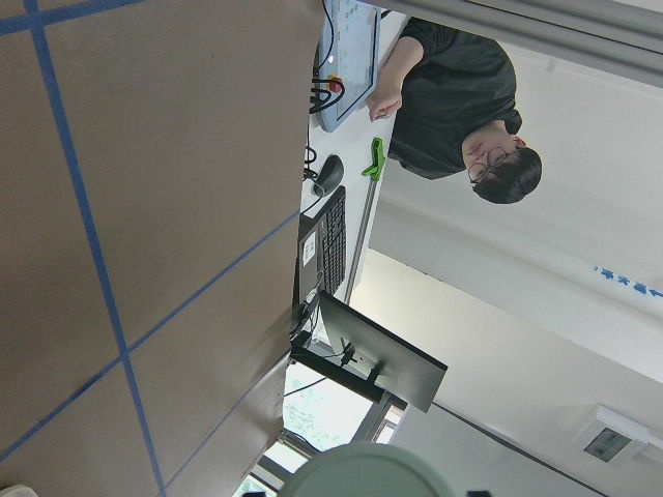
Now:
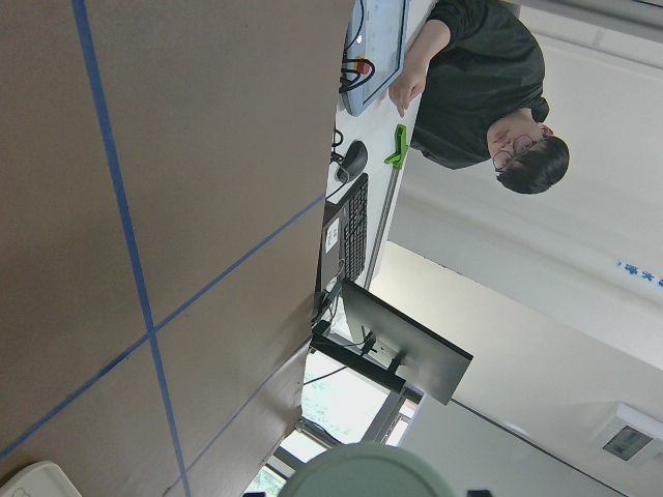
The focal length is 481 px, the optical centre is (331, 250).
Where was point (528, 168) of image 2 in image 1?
[502, 179]
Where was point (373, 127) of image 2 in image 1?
[348, 142]
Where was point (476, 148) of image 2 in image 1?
[451, 159]
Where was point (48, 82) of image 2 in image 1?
[12, 120]
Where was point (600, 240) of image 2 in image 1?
[577, 246]
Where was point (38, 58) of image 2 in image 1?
[2, 99]
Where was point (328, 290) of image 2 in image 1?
[308, 301]
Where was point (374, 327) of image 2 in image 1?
[353, 339]
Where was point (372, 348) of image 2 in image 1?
[352, 358]
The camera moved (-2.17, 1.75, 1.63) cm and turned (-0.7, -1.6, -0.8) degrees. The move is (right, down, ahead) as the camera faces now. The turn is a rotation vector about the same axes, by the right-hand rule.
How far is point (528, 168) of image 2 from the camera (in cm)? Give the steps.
Match in image 1: (502, 179)
Lens distortion: small
Without the rotation = (502, 179) rotated by (0.7, 1.6, 0.8) degrees = (519, 175)
Parallax in x = 519 - 528 = -9 px, too small to triangulate
Depth by eye ≈ 136.0 cm
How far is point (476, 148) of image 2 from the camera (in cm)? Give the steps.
Match in image 1: (451, 159)
Lens distortion: small
Without the rotation = (451, 159) rotated by (0.7, 1.6, 0.8) degrees = (467, 154)
Parallax in x = 467 - 476 = -9 px, too small to triangulate
Depth by eye ≈ 154.7 cm
